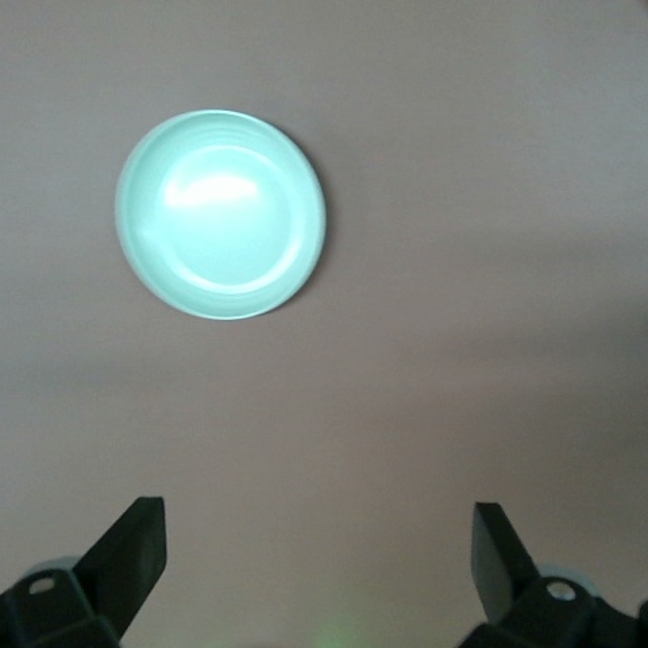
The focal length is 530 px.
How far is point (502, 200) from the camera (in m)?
0.515
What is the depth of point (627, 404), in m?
0.561
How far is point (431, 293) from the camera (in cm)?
54.0
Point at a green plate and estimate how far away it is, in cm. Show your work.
Position in the image: (220, 203)
Endpoints: (116, 215), (324, 215)
Size in pixels = 324 - 116 = 208 px
True size ≈ 20.2 cm
Depth = focal length × true size / size in pixels = 530 × 20.2 / 208 = 51.5 cm
